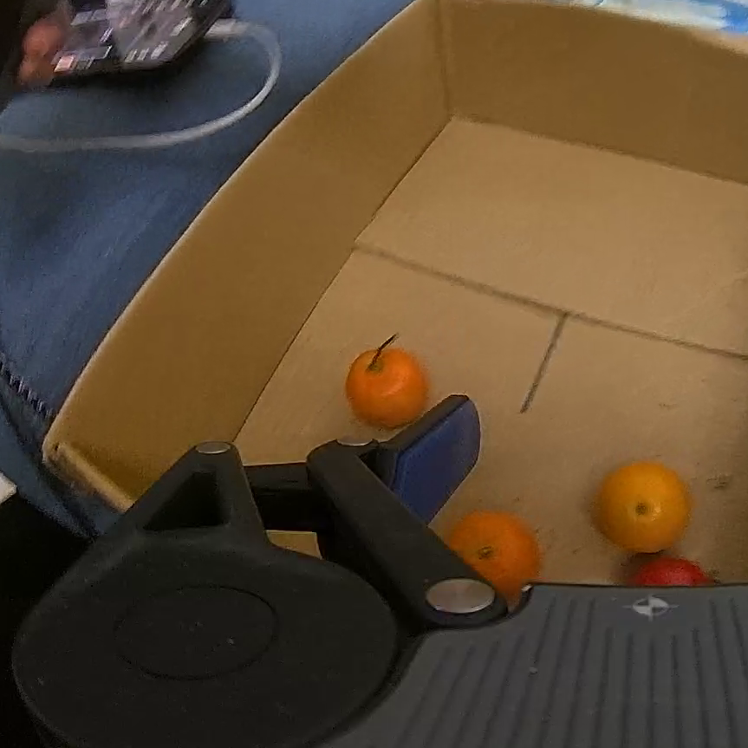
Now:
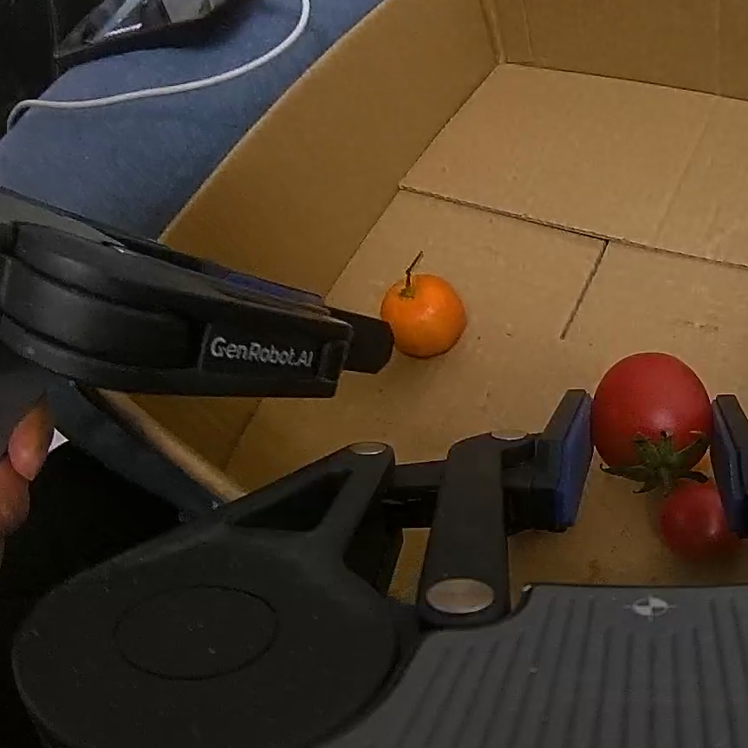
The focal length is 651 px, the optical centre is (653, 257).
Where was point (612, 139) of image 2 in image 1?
[567, 206]
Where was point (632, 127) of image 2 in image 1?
[587, 195]
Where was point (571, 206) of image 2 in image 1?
[528, 276]
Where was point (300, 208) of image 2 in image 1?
[261, 270]
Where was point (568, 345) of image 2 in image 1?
[529, 419]
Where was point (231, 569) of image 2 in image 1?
on the gripper
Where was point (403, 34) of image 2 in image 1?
[366, 89]
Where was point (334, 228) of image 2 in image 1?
[292, 288]
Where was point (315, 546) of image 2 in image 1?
on the gripper
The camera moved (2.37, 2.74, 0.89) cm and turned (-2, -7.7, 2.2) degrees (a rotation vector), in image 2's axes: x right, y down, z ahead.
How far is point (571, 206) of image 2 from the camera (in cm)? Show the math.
In image 1: (528, 276)
Lens distortion: small
Without the rotation = (528, 276) rotated by (2, 7.7, -2.2) degrees = (617, 256)
Parallax in y = 256 − 206 = 50 px
Pixels from centre = 256 − 257 = -1 px
Depth = (focal length × move down − pixels from centre × move ahead) / parallax = (651 × 2.74 − (-1) × 0.89) / 50 = (1783.74 − (-0.89)) / 50 = 1784.63 / 50 = 35.7 cm
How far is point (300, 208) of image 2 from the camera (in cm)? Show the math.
In image 1: (261, 270)
Lens distortion: too large to triangulate
Estimated depth ≈ 29.1 cm
